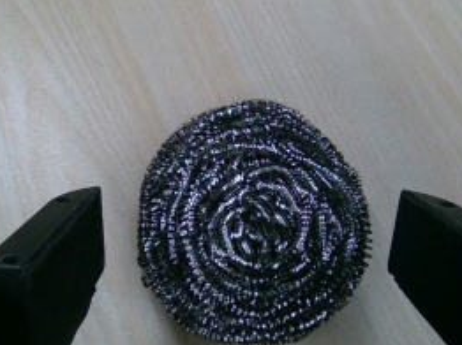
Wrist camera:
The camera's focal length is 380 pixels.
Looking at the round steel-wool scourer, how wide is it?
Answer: Roughly 5.7 centimetres
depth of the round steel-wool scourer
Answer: Roughly 9.0 centimetres
